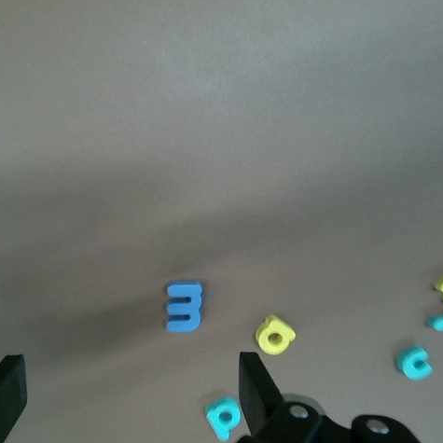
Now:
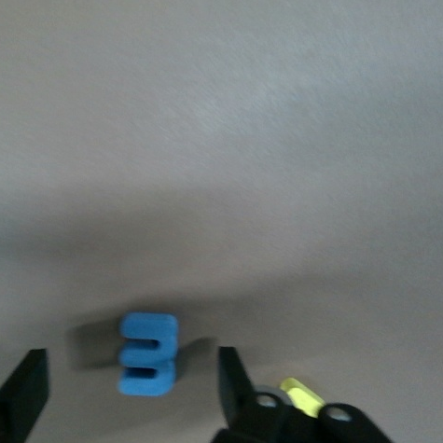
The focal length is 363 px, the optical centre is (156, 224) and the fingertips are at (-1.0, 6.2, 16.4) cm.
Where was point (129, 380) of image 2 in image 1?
[173, 322]
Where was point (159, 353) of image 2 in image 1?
[192, 305]
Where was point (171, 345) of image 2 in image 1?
[199, 300]
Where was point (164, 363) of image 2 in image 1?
[195, 310]
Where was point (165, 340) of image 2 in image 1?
[195, 297]
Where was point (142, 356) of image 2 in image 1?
[180, 308]
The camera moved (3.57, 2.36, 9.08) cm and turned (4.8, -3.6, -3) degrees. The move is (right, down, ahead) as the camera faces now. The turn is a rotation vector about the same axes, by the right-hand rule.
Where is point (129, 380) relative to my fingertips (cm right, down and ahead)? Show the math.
Match in image 1: (173, 322)
Lens distortion: small
With the camera's turn undone = (173, 322) rotated by (-4.8, 3.6, 3) degrees = (191, 357)
Disparity in x = 191 − 129 = 62 px
Pixels from centre = 191 − 156 = 35 px
Depth = (focal length × move right − pixels from centre × move ahead) ÷ disparity = (363 × 3.57 − 35 × 9.08) ÷ 62 = (1295.91 − 317.8) ÷ 62 = 978.11 ÷ 62 = 15.8 cm
Right of the camera = (x − centre x) × depth ÷ focal length = (129 − 156) × 15.8 ÷ 363 = -1.2 cm
Down from the camera = (y − centre y) × depth ÷ focal length = (380 − 224) × 15.8 ÷ 363 = 6.8 cm
From the fingertips = (right, down, depth) − fingertips = (-1.2, 6.8, 15.8) − (-1.0, 6.2, 16.4) = (-0.2, 0.6, -0.6) cm
Between the fingers? yes
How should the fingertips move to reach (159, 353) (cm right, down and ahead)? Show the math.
Match in image 1: (192, 305)
Lens distortion: small
With the camera's turn undone = (192, 305) rotated by (-4.8, 3.6, 3) degrees = (211, 341)
Disparity in x = 211 − 159 = 52 px
Pixels from centre = 211 − 156 = 55 px
Depth = (focal length × move right − pixels from centre × move ahead) ÷ disparity = (363 × 3.57 − 55 × 9.08) ÷ 52 = (1295.91 − 499.4) ÷ 52 = 796.51 ÷ 52 = 15.3 cm
Right of the camera = (x − centre x) × depth ÷ focal length = (159 − 156) × 15.3 ÷ 363 = 0.1 cm
Down from the camera = (y − centre y) × depth ÷ focal length = (353 − 224) × 15.3 ÷ 363 = 5.4 cm
From the fingertips = (right, down, depth) − fingertips = (0.1, 5.4, 15.3) − (-1.0, 6.2, 16.4) = (1.1, -0.8, -1.1) cm
Between the fingers? yes
